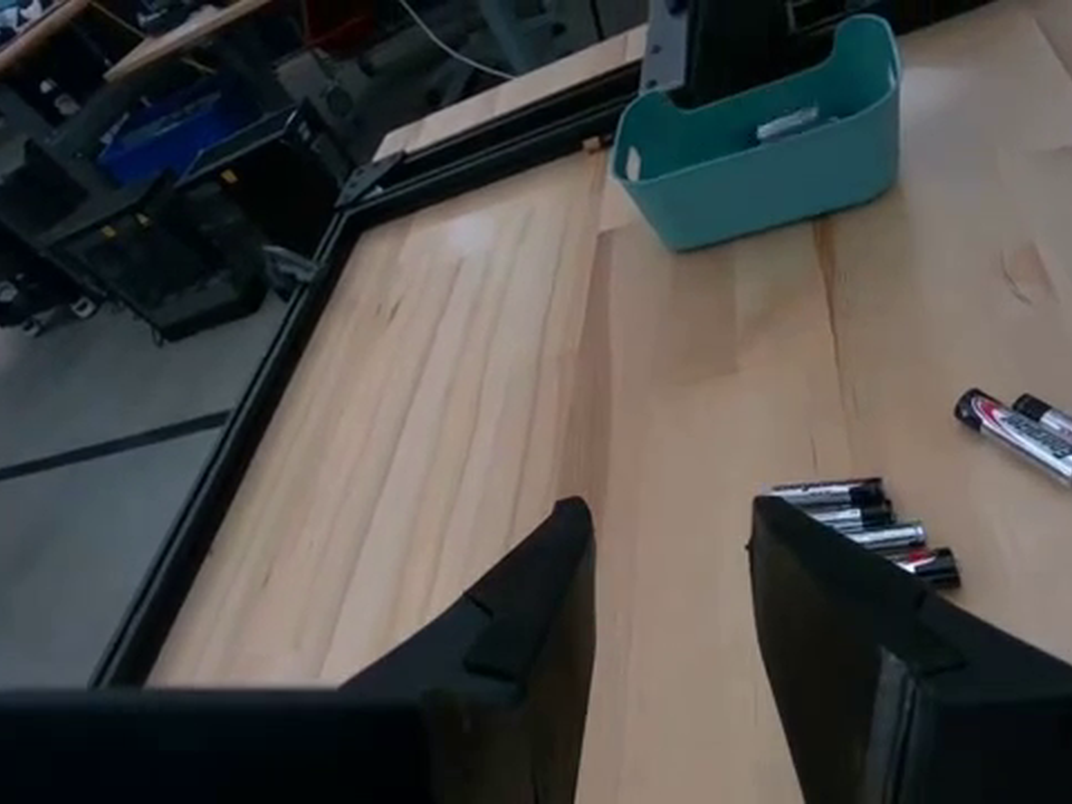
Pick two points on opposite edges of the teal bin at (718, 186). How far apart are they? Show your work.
Actual size ≈ 13.6 cm
Edges: (630, 194), (896, 95)
Apparent size = sqrt((896 - 630)^2 + (194 - 95)^2) = 284 px
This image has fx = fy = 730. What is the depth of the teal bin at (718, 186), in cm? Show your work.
Depth = focal length * actual size / apparent size = 730 * 13.6 / 284 = 35.0 cm
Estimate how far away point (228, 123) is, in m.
2.802
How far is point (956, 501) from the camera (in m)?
0.268
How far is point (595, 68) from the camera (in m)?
0.635
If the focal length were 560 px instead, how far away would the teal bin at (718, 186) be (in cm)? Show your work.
Depth = focal length * actual size / apparent size = 560 * 13.6 / 284 = 26.8 cm
